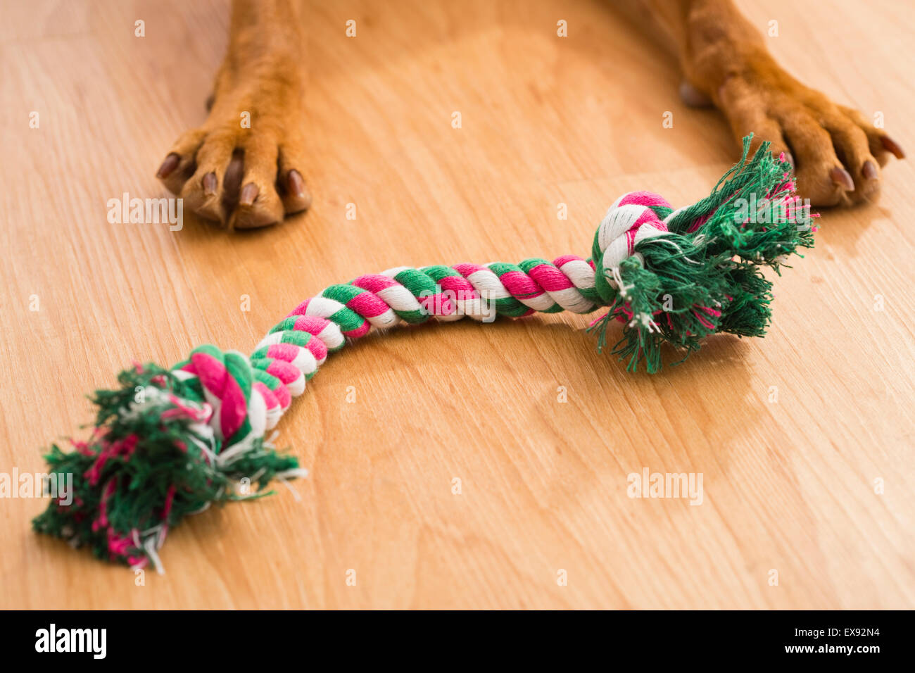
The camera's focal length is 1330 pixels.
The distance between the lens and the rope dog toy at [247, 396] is 372 mm.
